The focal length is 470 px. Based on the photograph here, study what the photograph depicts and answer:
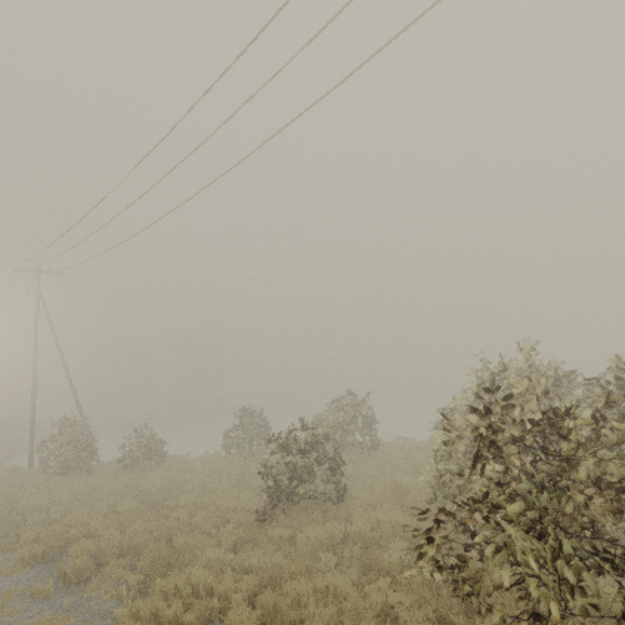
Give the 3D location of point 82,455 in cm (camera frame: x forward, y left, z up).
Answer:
(2186, 1108, -699)

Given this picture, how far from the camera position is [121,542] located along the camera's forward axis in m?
11.1

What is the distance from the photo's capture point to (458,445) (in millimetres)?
5802

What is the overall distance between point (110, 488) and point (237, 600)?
1304 centimetres

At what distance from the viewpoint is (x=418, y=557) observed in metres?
5.84

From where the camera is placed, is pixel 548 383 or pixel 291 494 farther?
pixel 291 494

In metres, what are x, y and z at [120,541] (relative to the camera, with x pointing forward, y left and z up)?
(11.11, 4.65, -5.55)

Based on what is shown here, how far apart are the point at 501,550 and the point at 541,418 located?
1514 millimetres

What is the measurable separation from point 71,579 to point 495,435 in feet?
28.3

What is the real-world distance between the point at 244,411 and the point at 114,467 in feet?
23.1

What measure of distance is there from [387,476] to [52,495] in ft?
40.2

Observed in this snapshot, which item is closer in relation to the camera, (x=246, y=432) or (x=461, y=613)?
(x=461, y=613)

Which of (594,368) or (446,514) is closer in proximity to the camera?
(446,514)

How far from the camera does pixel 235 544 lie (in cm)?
1082

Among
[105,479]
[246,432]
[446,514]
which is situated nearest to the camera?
[446,514]

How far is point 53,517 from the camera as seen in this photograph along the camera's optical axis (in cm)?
1394

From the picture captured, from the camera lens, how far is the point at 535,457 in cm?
611

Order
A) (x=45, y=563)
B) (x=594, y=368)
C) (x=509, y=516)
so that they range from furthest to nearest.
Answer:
(x=594, y=368) → (x=45, y=563) → (x=509, y=516)

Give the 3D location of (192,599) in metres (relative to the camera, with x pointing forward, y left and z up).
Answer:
(7.80, 2.01, -4.78)
